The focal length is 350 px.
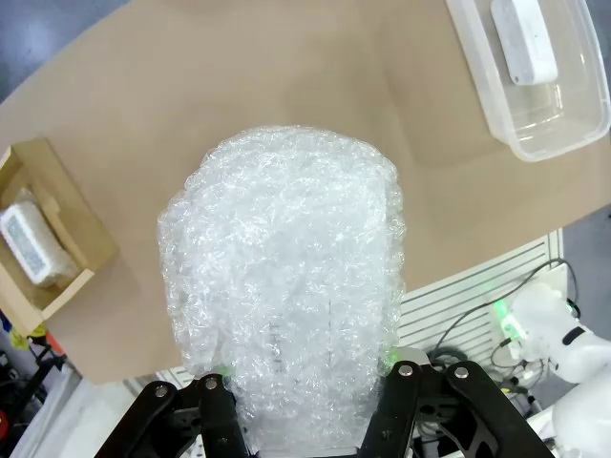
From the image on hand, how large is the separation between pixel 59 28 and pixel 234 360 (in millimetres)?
1789

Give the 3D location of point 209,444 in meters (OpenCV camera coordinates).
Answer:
(-0.025, 0.052, 0.074)

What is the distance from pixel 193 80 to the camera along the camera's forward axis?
1.418 feet

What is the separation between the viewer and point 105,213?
495 millimetres

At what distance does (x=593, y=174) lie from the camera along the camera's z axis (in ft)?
1.581

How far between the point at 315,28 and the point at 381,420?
465mm

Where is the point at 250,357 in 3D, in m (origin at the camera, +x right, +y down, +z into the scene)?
(-0.019, 0.040, 0.107)

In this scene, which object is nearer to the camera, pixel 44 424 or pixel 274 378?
pixel 274 378

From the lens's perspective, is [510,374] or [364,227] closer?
[364,227]

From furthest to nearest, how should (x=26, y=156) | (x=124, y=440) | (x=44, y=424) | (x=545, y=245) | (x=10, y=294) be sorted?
(x=44, y=424) > (x=545, y=245) > (x=10, y=294) > (x=26, y=156) > (x=124, y=440)

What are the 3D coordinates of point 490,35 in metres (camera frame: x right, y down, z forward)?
(0.276, -0.301, 0.413)

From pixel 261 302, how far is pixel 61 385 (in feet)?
7.296

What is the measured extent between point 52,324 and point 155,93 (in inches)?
20.53

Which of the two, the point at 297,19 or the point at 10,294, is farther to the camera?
the point at 10,294

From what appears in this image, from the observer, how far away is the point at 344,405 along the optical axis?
11.0 cm

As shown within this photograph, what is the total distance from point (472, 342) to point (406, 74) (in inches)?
25.36

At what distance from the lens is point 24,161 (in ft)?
1.240

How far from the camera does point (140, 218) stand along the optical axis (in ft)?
1.642

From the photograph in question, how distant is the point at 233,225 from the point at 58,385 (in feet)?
7.395

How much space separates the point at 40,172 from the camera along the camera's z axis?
40.4cm

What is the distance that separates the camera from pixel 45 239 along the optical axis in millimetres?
468

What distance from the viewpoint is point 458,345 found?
76.4cm

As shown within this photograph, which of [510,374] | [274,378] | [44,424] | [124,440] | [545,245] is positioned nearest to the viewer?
[124,440]
